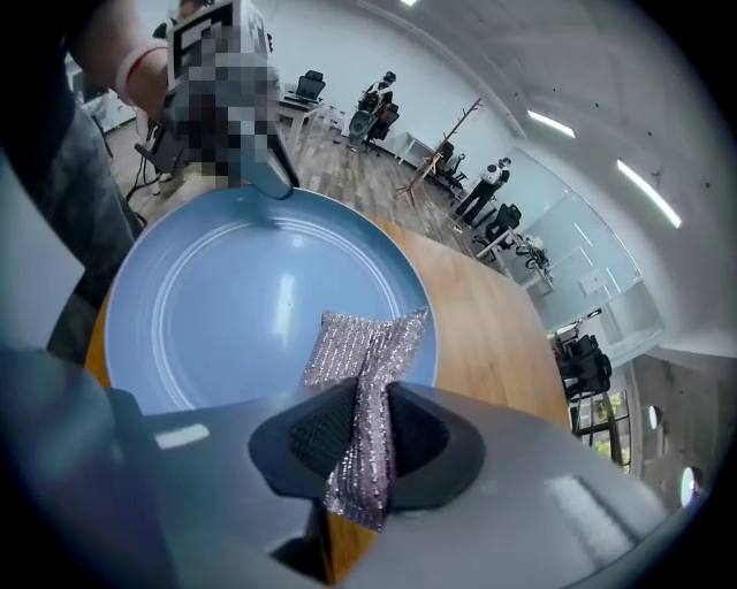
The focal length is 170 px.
Along the camera's viewing axis, the point at 402,215 is two hundred twelve centimetres out.
The z-distance from the camera to the point at 484,353 is twenty-three centimetres.
From the lens, the point at 500,392 is about twenty-one centimetres away.
Measured from the camera, the closer of the point at 514,275 and the point at 461,313 is the point at 461,313.
